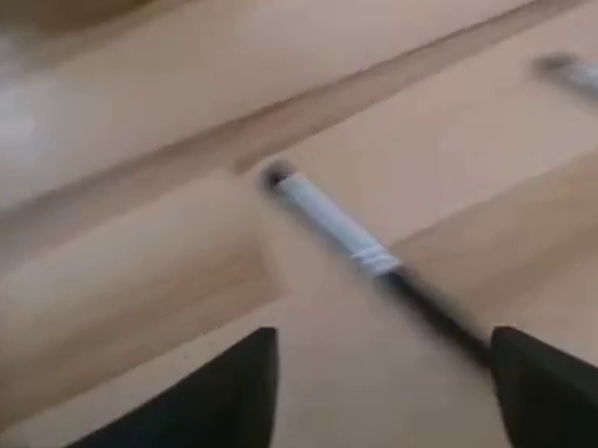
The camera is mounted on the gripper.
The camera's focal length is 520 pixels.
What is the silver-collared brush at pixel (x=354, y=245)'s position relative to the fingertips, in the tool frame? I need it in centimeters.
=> left by 0.7 cm; up by 1.0 cm; forward by 4.2 cm
